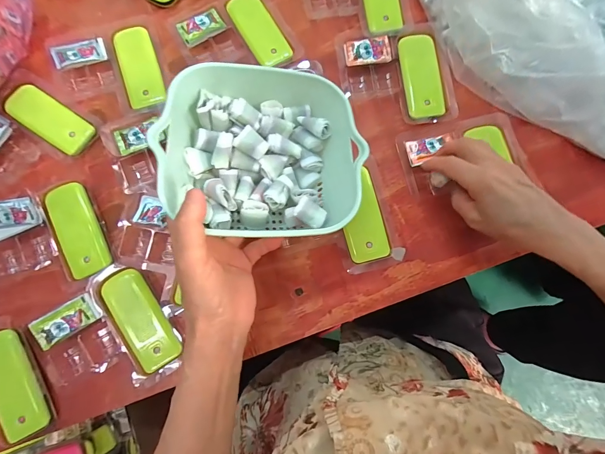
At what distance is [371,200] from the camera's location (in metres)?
0.35

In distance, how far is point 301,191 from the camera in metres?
0.31

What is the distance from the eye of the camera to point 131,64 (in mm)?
385

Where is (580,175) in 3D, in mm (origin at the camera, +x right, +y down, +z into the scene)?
(322, -59, 372)

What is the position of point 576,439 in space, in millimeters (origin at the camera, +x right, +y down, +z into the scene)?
(178, 139, 210)

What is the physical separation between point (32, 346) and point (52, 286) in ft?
0.20

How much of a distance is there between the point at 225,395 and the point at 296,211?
6.07 inches

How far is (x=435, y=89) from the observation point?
38.7cm

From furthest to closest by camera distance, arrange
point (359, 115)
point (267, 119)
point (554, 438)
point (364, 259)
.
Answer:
point (359, 115) > point (364, 259) > point (267, 119) > point (554, 438)

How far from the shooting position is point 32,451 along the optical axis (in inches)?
22.58

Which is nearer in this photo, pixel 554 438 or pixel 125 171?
pixel 554 438

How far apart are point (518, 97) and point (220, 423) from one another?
42.8 centimetres

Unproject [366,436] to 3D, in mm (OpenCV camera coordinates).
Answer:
(46, 150, 230)

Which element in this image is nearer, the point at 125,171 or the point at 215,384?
the point at 215,384

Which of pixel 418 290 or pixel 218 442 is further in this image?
pixel 418 290

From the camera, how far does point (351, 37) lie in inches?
15.80

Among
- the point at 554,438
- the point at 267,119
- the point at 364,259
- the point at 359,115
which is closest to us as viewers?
the point at 554,438

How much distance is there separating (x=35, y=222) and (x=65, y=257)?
52mm

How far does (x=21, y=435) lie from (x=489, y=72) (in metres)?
0.61

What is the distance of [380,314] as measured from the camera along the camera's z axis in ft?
1.59

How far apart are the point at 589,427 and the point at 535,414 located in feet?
0.54

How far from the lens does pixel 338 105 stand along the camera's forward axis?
305mm

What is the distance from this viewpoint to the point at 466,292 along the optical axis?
1.586 feet
